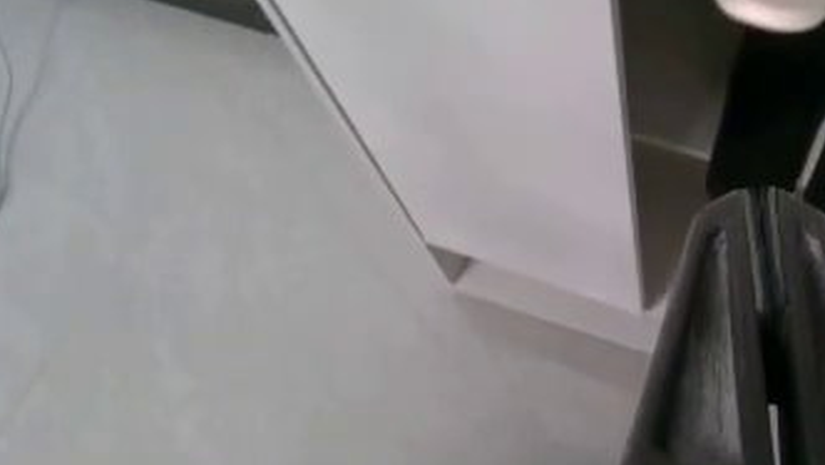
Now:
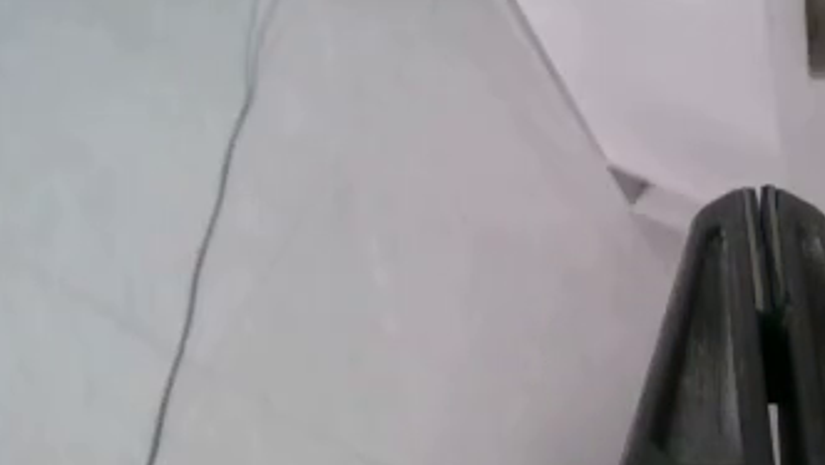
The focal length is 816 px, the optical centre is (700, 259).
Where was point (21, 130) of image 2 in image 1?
out of view
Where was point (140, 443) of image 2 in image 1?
out of view
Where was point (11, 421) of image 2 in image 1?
out of view
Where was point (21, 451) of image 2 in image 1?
out of view
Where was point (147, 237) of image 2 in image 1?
out of view
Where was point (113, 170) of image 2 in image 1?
out of view
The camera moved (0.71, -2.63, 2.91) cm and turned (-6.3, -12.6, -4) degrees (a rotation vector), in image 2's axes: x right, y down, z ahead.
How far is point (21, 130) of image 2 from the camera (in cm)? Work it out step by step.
Match in image 1: out of view, so can't triangulate
Depth ≈ 130.8 cm
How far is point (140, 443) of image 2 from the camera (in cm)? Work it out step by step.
Match in image 1: out of view, so can't triangulate
Depth ≈ 113.3 cm
